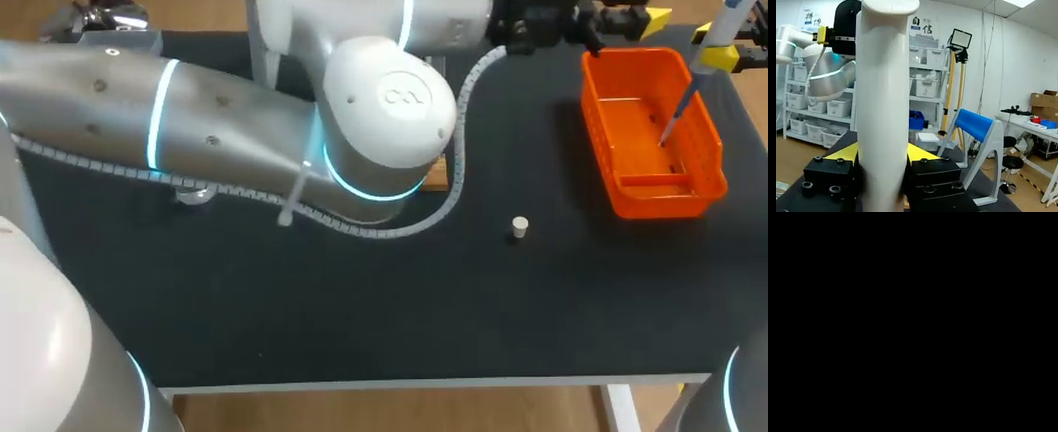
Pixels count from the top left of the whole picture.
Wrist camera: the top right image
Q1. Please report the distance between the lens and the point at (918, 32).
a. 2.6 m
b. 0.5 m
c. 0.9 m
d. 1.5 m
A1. a

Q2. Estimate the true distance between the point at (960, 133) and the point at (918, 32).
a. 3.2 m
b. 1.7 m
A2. b

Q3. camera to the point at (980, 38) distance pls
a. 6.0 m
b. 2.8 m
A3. b

